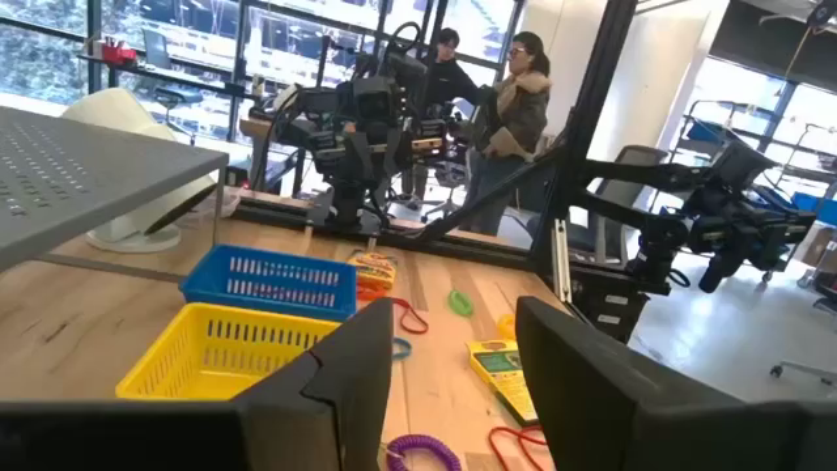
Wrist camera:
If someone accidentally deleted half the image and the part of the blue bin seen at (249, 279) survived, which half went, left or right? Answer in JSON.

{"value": "right"}

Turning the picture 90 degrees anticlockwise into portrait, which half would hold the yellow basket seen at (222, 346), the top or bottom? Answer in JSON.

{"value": "bottom"}

